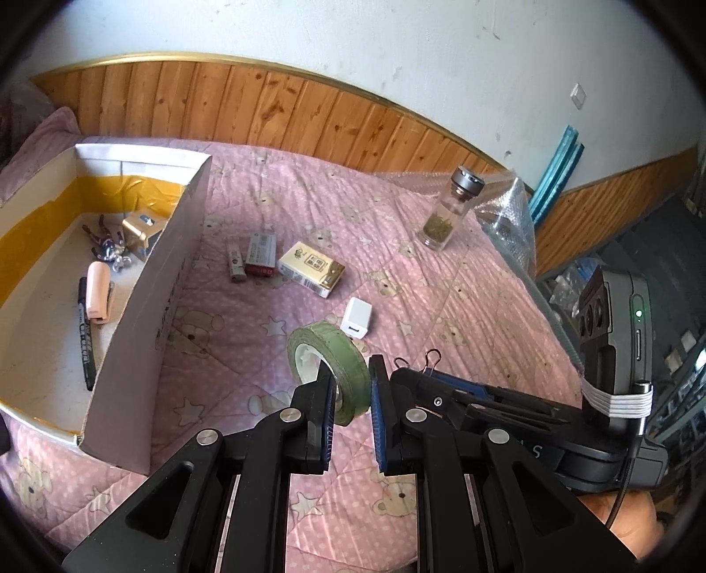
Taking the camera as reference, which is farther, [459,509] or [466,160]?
[466,160]

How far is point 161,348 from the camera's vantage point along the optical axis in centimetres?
19.0

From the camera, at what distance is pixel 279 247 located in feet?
1.239

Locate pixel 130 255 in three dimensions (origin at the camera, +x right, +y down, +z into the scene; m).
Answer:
(-0.271, -0.046, 0.256)

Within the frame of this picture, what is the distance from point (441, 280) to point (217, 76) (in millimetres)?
682

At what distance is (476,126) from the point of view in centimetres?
66.5

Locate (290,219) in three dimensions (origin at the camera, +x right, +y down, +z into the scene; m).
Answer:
(-0.098, -0.121, 0.438)

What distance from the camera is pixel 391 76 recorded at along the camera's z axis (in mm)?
529

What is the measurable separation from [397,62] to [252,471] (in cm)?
78.0

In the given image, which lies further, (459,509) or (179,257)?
(179,257)

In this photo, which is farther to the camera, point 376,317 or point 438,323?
point 438,323

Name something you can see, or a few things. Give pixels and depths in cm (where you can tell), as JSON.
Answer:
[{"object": "cream carton", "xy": [311, 269], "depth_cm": 33.5}, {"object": "white charger", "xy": [356, 324], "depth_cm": 31.2}, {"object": "open cardboard box", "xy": [146, 309], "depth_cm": 13.9}, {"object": "gold box", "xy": [141, 229], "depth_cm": 23.7}, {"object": "glass jar", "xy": [446, 212]}, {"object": "black marker", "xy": [86, 326]}]

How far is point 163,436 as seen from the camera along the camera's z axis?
16.2 centimetres

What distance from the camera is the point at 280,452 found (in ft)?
0.198

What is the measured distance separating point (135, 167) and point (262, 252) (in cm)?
21.1

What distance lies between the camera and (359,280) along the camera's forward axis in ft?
1.303

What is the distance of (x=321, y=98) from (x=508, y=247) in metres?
0.790

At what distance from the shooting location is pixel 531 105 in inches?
23.70
